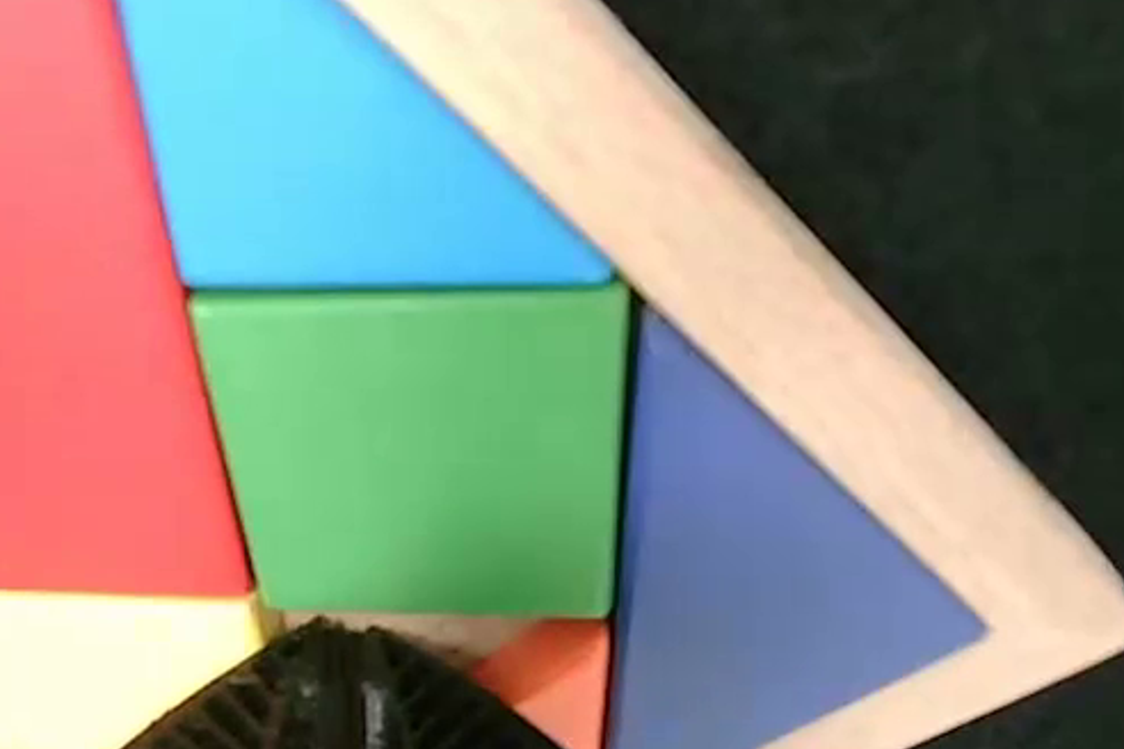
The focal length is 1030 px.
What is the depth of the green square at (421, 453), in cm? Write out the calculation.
True size ≈ 3.8 cm
Edges: (228, 458), (621, 449)
Size in the image = sqrt((621 - 228)^2 + (458 - 449)^2) = 393 px
Distance from the camera = focal length * true size / size in the image = 1030 * 3.8 / 393 = 10.0 cm
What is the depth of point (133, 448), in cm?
10.2
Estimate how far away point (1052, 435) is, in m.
0.10
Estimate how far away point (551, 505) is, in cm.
10.1
